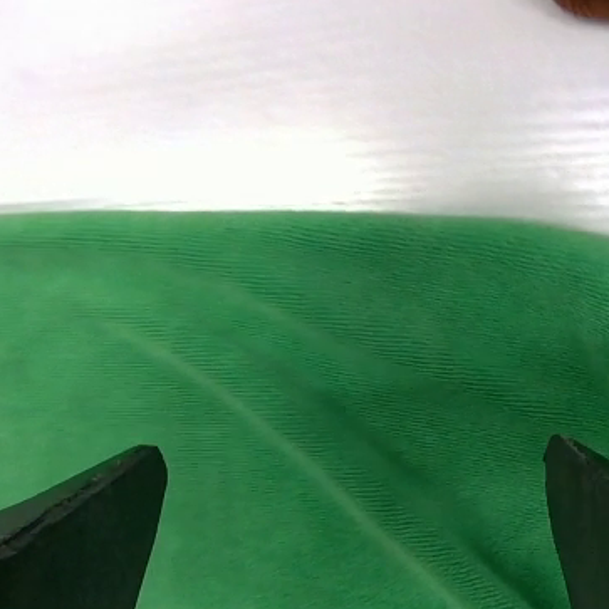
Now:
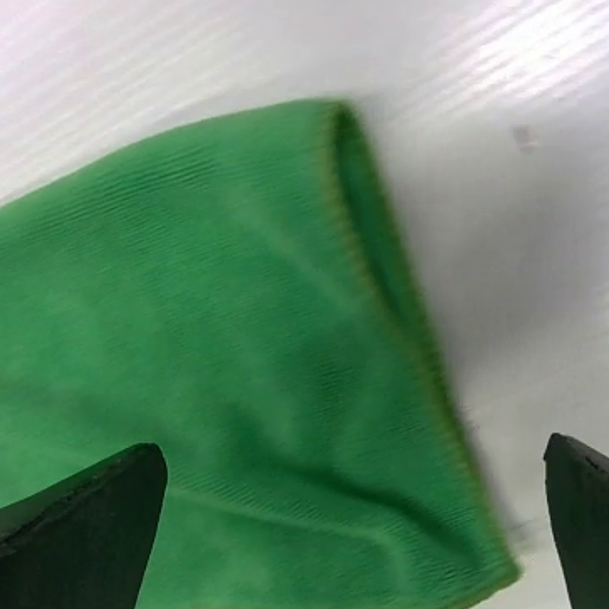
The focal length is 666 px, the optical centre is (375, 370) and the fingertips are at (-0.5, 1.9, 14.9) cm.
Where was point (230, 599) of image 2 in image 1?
out of view
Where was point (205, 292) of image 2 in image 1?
[497, 370]
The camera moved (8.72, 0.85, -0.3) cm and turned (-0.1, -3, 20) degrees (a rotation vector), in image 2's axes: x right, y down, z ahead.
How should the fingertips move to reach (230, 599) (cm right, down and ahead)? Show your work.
In image 1: out of view, so can't triangulate
Depth by eye ~ 22.3 cm
Right of the camera = (x - centre x) * depth / focal length = (230 - 375) * 22.3 / 666 = -4.9 cm
Down from the camera = (y - centre y) * depth / focal length = (599 - 370) * 22.3 / 666 = 7.7 cm
From the fingertips = (right, down, depth) - fingertips = (-4.9, 7.7, 22.3) - (-0.5, 1.9, 14.9) = (-4.4, 5.8, 7.4) cm
Between the fingers? no
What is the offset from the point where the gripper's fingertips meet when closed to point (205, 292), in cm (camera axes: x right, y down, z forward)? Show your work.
In image 1: (497, 370)
Lens distortion: small
With the camera's turn undone = (497, 370) rotated by (0.1, 3, -20) degrees = (525, 321)
Disparity in x = 525 - 205 = 320 px
Pixels from centre = 525 - 375 = 150 px
Depth = (focal length * move right - pixels from centre * move ahead) / disparity = (666 * 8.72 - 150 * (-0.3)) / 320 = (5807.52 - (-45)) / 320 = 5852.52 / 320 = 18.3 cm
Right of the camera = (x - centre x) * depth / focal length = (205 - 375) * 18.3 / 666 = -4.7 cm
Down from the camera = (y - centre y) * depth / focal length = (292 - 370) * 18.3 / 666 = -2.1 cm
From the fingertips = (right, down, depth) - fingertips = (-4.7, -2.1, 18.3) - (-0.5, 1.9, 14.9) = (-4.2, -4.0, 3.4) cm
Between the fingers? no
